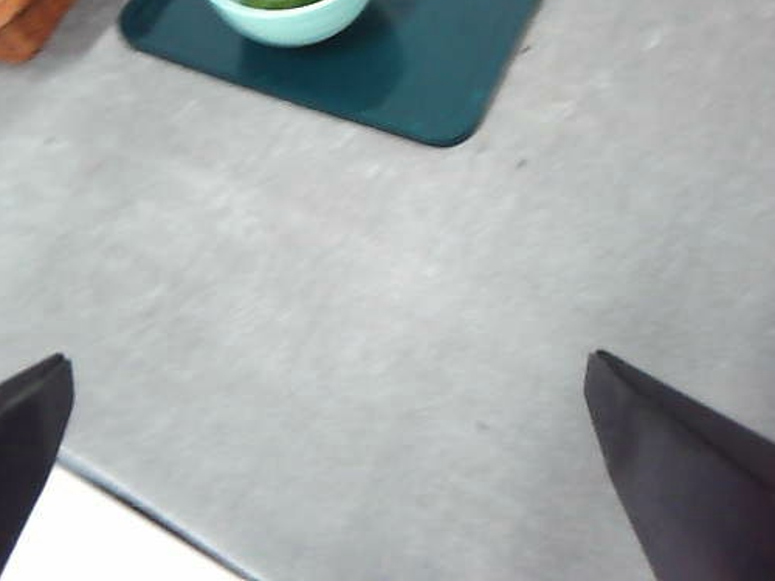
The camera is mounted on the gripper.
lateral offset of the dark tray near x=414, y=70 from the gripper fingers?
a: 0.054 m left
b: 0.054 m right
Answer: b
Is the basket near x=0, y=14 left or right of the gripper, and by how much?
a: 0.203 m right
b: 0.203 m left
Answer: b
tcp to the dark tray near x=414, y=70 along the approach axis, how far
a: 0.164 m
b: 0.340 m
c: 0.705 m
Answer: b
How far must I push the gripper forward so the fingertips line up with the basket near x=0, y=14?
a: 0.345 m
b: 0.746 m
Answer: a
